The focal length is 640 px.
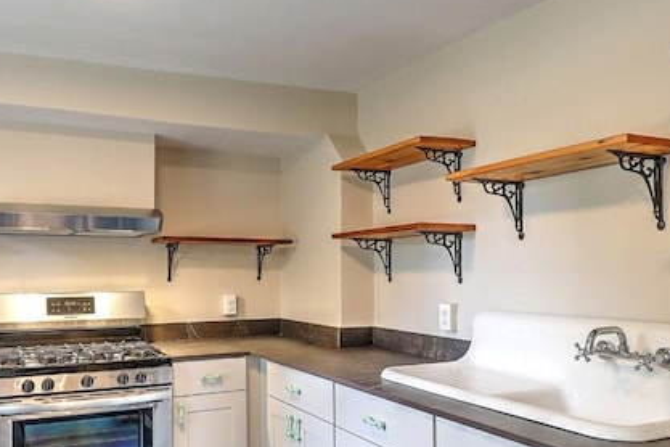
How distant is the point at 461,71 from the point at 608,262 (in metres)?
1.07

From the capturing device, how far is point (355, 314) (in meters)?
3.23

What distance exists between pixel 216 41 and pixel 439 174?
3.64 feet

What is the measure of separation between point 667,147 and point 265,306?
98.2 inches

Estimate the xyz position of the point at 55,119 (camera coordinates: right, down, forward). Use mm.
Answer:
(-1306, -483, 2952)

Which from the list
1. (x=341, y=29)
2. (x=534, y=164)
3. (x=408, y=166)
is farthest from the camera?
(x=408, y=166)

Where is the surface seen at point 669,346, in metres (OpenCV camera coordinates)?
(0.93, 0.35, 1.81)

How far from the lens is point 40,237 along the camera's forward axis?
10.5 ft

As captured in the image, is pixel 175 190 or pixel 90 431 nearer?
pixel 90 431

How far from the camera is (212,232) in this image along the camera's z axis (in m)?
3.65

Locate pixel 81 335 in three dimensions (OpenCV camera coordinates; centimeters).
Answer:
(-131, 57, 320)

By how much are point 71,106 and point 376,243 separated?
61.3 inches

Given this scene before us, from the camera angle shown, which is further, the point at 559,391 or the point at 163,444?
the point at 163,444

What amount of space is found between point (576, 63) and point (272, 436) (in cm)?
201

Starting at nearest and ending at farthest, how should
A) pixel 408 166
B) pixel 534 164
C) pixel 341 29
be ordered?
pixel 534 164, pixel 341 29, pixel 408 166

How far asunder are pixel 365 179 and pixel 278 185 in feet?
2.76

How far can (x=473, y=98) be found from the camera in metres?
2.67

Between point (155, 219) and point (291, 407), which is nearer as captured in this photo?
point (291, 407)

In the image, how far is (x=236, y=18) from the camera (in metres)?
2.43

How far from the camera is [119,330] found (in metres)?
3.29

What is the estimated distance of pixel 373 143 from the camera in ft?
10.9

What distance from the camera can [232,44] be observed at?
2701mm

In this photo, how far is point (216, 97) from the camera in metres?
3.13
